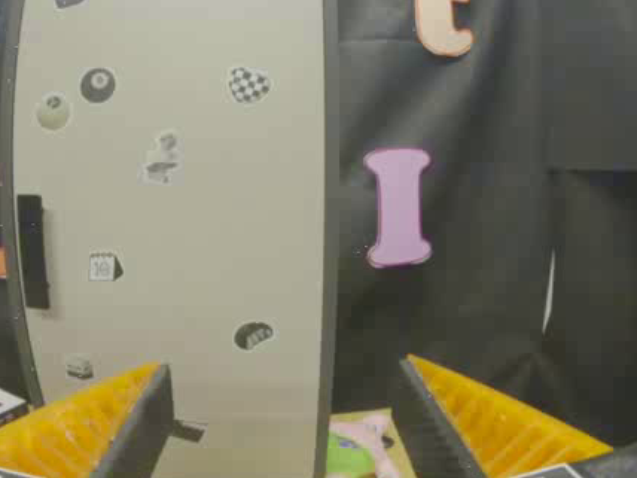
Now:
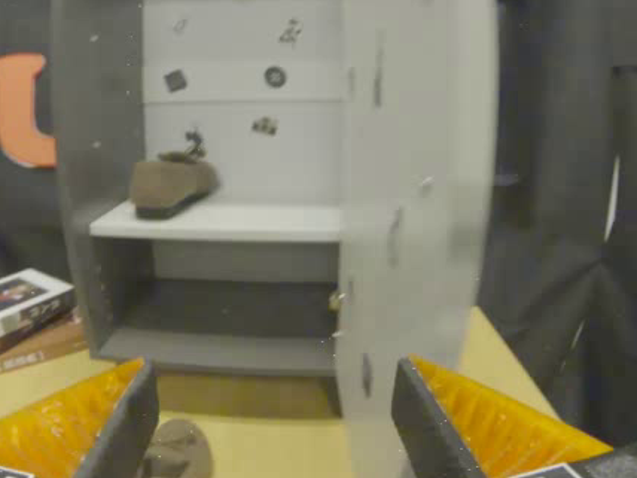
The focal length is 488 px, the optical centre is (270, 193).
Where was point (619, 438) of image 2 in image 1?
out of view
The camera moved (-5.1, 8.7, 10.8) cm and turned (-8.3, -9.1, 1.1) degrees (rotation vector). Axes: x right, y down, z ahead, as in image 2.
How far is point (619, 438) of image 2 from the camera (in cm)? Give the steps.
Match in image 1: out of view, so can't triangulate
Depth by eye ~ 86.7 cm
